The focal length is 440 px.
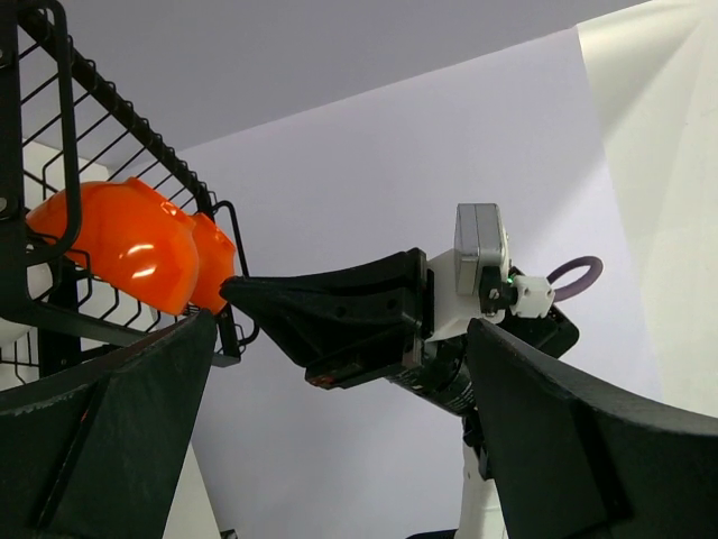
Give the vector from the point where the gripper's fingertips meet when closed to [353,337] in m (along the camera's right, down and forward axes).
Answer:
(0.004, 0.023, 0.126)

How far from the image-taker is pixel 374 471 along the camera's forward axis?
2.692 feet

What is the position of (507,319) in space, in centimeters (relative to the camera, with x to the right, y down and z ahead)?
(10.2, 3.2, 29.8)

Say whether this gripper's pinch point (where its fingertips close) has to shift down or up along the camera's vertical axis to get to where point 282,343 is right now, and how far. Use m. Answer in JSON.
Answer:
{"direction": "down", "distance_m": 0.030}

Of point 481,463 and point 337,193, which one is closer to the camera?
point 481,463

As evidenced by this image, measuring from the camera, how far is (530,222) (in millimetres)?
807

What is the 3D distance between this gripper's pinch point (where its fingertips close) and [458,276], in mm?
111

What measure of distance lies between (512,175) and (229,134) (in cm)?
52.2

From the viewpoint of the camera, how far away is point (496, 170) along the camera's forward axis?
80.2cm

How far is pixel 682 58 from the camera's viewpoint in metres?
0.846

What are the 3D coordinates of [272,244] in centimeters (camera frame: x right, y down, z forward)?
(-15.7, -5.2, 80.8)

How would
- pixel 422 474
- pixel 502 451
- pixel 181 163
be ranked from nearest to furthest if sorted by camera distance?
pixel 502 451 < pixel 181 163 < pixel 422 474

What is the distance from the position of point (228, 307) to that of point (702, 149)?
0.952 meters

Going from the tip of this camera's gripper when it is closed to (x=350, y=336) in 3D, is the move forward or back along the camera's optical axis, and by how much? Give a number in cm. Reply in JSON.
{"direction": "forward", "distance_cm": 12.8}

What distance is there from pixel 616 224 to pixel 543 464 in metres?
0.857

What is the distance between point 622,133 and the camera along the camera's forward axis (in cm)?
85.2

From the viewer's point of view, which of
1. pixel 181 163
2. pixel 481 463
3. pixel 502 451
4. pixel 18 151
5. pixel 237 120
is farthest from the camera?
pixel 237 120

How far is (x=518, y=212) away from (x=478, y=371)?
73.3 centimetres

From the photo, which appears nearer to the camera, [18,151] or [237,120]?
[18,151]

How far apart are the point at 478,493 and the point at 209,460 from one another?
1.963 feet

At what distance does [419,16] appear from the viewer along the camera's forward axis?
2.037 ft

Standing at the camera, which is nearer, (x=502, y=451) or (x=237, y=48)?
(x=502, y=451)

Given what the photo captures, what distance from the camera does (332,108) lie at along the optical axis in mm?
797

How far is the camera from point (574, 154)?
802mm

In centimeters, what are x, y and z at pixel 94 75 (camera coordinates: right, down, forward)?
(-19.5, -14.6, 32.2)

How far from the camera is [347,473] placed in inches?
32.33

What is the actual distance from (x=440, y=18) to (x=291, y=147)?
0.325 metres
